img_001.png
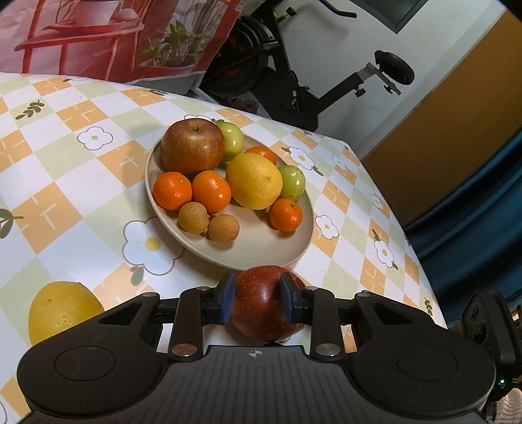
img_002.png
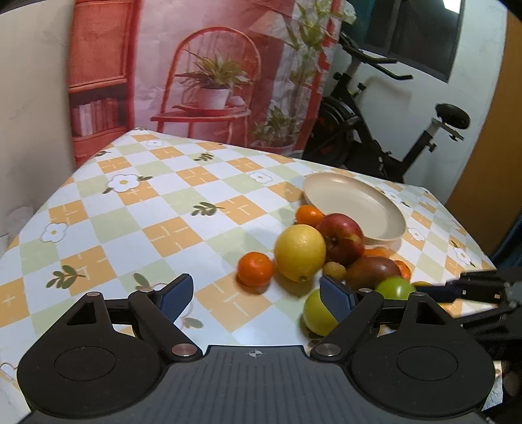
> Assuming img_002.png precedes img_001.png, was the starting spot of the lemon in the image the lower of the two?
yes
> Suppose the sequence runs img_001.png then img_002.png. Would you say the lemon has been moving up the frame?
no
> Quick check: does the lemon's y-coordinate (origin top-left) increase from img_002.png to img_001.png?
no
